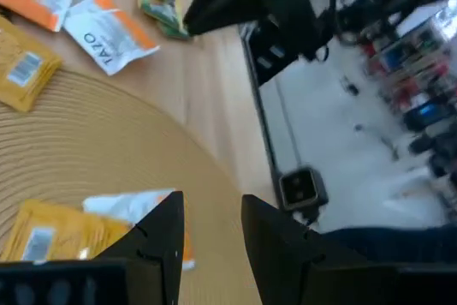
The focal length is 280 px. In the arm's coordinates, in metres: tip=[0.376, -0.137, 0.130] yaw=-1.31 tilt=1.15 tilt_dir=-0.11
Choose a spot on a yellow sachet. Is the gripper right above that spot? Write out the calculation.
Yellow sachet: at (56, 236)
Going straight down, the gripper lands at: (97, 271)
Gap right in the picture ≈ -0.032 m
Gap up in the picture ≈ 0.015 m
Picture right, in the arm's axes = (cos(yaw), sin(yaw)) = (cos(-1.31), sin(-1.31)) = (0.258, -0.966)
Picture up, in the arm's axes = (-sin(yaw), cos(yaw)) = (0.966, 0.258)
Move = gap right * picture right + gap up * picture up = -0.032 * (0.258, -0.966) + 0.015 * (0.966, 0.258) = (0.006, 0.035) m
Goal = tip + move = (0.376, -0.137) + (0.006, 0.035) = (0.382, -0.102) m
Length of the move = sqrt(0.006^2 + 0.035^2) = 0.036 m
Lined up (within 0.02 m)? 0.036 >= 0.02, so no
